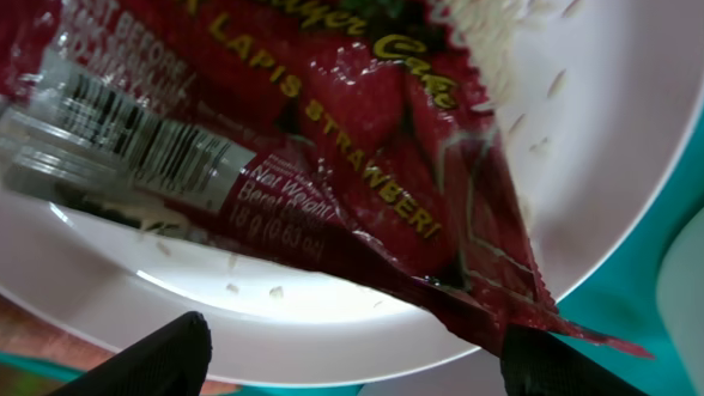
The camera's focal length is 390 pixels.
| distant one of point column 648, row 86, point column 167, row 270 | point column 167, row 270 |
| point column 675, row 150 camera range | 9 centimeters |
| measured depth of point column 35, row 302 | 11 centimeters |
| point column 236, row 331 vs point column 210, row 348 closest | point column 210, row 348 |
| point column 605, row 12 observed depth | 8 centimeters |
